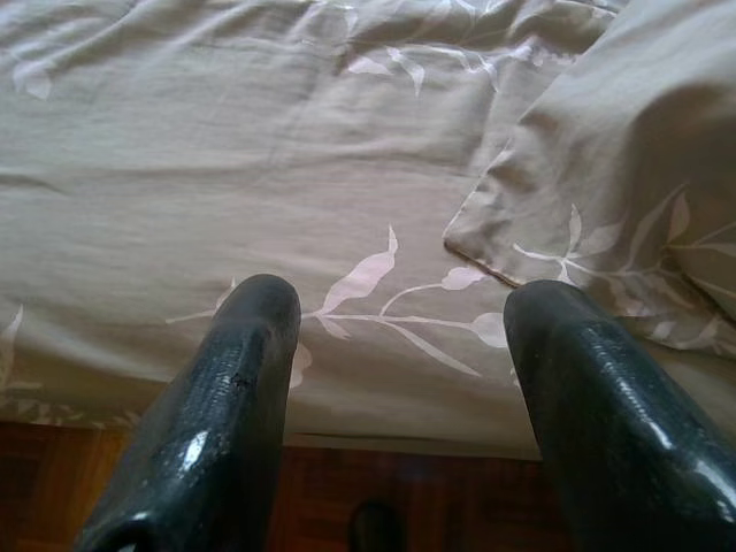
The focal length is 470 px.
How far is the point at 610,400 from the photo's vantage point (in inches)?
2.46

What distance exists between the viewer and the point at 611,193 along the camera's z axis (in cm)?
24.7

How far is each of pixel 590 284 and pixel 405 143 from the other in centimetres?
15.7

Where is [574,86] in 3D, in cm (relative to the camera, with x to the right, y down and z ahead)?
(12.6, -11.6, 27.9)

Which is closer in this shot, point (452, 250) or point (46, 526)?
point (452, 250)

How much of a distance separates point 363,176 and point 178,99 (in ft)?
0.509

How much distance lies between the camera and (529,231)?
29.5cm

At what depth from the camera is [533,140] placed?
0.990ft

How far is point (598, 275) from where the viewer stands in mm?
260

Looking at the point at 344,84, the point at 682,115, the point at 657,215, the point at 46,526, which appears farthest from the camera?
the point at 46,526

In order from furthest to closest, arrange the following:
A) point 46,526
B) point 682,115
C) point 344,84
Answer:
point 46,526
point 344,84
point 682,115

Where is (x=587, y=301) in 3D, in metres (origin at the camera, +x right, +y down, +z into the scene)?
(0.041, 0.005, 0.086)

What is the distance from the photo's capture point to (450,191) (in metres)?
0.314

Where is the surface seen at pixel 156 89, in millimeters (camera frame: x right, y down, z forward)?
(-162, -142, 346)

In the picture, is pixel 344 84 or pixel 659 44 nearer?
pixel 659 44

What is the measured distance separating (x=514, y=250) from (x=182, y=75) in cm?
28.0

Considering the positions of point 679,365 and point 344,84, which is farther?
point 344,84

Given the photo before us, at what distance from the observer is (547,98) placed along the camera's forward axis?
0.960 feet

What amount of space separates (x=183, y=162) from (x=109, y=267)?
88 millimetres

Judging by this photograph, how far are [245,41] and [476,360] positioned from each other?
298mm

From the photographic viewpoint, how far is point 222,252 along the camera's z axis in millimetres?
302

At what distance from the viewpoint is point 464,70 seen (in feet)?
1.136

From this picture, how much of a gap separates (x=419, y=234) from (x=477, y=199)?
4.7 cm
